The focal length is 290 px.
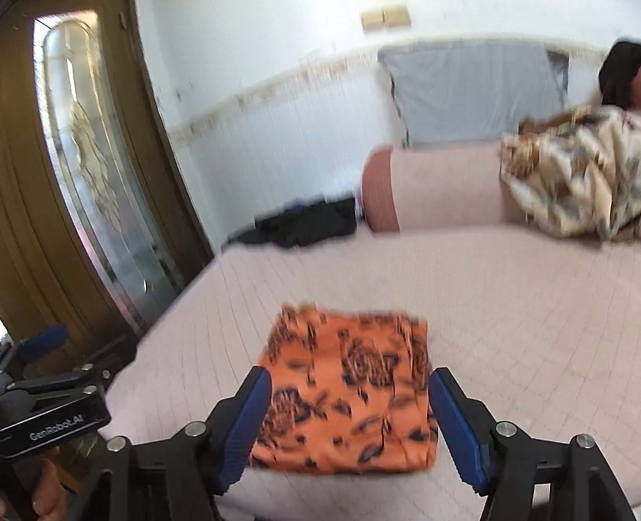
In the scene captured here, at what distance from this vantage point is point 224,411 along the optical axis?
82 mm

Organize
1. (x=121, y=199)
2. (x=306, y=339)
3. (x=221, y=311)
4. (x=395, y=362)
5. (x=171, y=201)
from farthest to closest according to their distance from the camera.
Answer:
(x=171, y=201), (x=121, y=199), (x=221, y=311), (x=306, y=339), (x=395, y=362)

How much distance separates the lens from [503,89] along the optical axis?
2.121 feet

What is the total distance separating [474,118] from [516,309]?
60.6cm

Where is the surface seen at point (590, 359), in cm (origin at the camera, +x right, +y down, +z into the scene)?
(35.6, 12.1, 25.0)

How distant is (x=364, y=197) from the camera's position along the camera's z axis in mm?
778

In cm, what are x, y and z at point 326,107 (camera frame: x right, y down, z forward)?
(1.0, -53.7, 93.2)

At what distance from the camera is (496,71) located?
63.2cm

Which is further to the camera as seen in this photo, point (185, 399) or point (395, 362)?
point (185, 399)

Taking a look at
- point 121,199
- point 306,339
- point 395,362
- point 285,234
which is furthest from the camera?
point 121,199

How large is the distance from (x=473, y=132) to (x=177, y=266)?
4.202 feet

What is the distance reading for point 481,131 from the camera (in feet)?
2.328

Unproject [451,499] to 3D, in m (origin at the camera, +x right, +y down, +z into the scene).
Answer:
(0.121, 0.223, 0.189)

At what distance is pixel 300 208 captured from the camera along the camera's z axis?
2.690ft

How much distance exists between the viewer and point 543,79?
0.601 meters

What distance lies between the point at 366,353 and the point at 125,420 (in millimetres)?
443

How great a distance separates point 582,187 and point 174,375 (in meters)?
0.880

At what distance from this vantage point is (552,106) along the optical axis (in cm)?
63.2

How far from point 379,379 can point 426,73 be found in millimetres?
838

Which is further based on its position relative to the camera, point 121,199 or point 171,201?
point 171,201

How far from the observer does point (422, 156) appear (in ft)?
2.426

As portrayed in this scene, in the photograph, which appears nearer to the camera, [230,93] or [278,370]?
[278,370]
